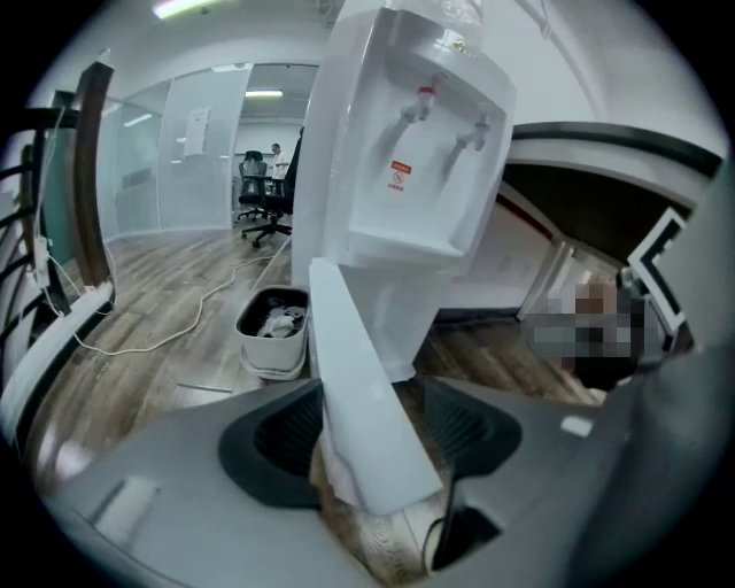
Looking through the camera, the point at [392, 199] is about 25.9 cm away.
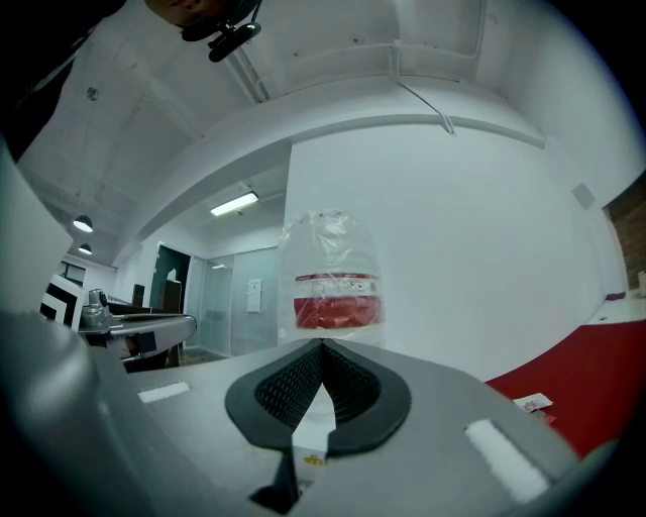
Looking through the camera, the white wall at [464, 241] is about 46.0 cm away.
